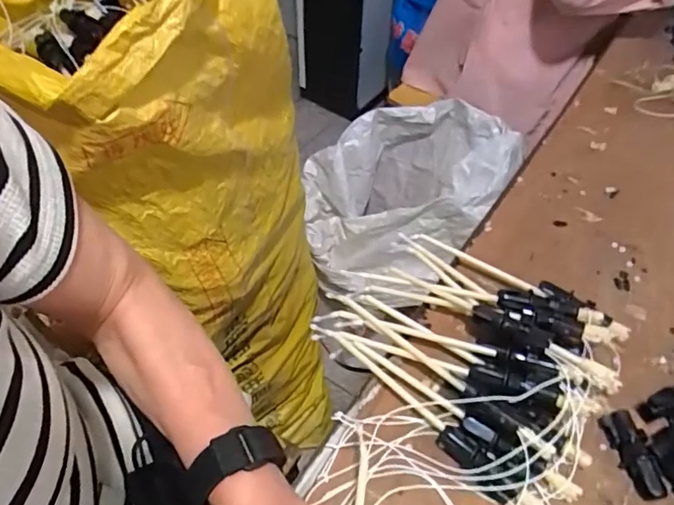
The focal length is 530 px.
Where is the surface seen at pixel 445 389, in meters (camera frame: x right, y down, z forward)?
(0.086, 0.110, 0.416)

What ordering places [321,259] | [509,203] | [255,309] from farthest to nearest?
[321,259] → [255,309] → [509,203]

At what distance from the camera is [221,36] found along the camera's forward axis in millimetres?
431

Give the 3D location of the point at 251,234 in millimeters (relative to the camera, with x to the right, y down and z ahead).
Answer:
(-104, -20, 632)

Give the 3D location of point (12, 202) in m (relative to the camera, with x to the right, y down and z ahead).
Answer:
(-0.145, -0.022, 0.231)

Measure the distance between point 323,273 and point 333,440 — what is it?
0.612 metres

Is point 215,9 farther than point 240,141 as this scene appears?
No

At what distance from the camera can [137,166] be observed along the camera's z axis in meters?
0.456

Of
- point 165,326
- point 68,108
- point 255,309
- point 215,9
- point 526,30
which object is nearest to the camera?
point 165,326

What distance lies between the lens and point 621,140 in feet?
2.161

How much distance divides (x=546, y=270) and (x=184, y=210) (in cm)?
36.6

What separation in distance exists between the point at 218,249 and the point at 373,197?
595mm

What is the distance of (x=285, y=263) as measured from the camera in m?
0.780

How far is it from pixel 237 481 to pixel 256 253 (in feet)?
1.339

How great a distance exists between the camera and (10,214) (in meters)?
0.231

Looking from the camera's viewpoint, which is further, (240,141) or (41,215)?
(240,141)

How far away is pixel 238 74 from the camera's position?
0.468m

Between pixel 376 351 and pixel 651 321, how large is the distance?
26.4 cm

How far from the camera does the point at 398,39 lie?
1413 millimetres

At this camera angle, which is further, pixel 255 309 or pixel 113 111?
pixel 255 309

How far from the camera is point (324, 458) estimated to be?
38.9 cm

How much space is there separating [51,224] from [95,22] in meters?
0.410

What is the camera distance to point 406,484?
1.270 ft
